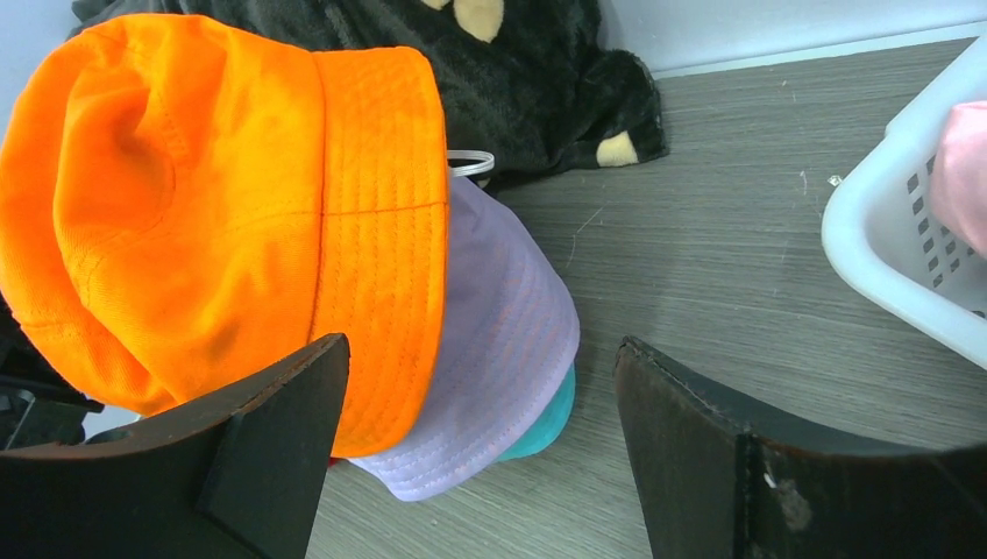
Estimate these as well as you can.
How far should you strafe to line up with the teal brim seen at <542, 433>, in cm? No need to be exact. right by 3cm
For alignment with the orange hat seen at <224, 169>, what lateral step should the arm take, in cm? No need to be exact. left by 10cm
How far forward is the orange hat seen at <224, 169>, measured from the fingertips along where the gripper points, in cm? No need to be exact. 9cm
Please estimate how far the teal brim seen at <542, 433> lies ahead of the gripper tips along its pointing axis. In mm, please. 31mm
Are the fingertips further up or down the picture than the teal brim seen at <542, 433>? up
